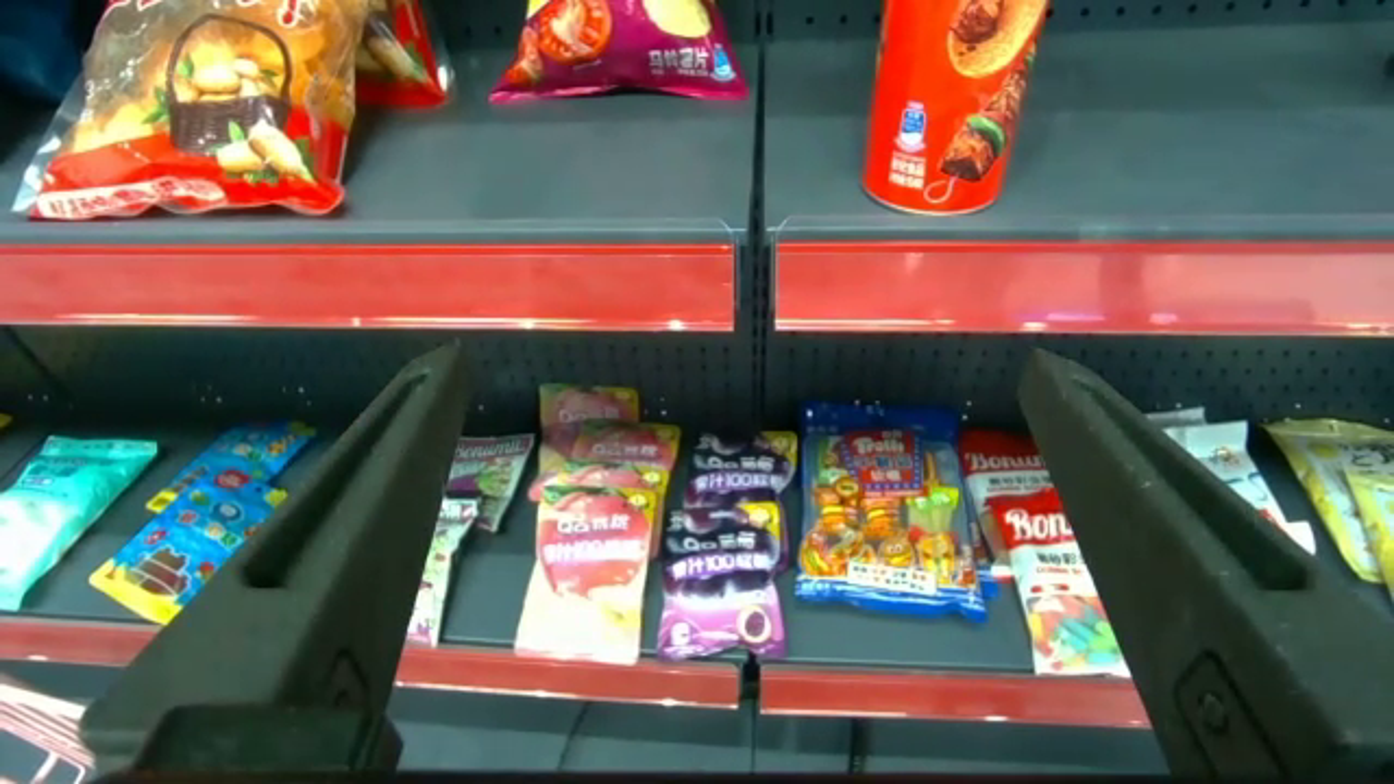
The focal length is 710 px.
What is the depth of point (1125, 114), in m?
0.386
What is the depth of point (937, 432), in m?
0.739
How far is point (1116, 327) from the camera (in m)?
0.310
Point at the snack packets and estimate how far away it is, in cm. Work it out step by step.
Location: (719, 545)
Edge pixels: (664, 542), (788, 549)
Apparent size = √((788 - 664)² + (549 - 542)²) = 124 px
True size ≈ 11.8 cm
Distance from the camera = focal length × true size / apparent size = 710 × 11.8 / 124 = 67.6 cm
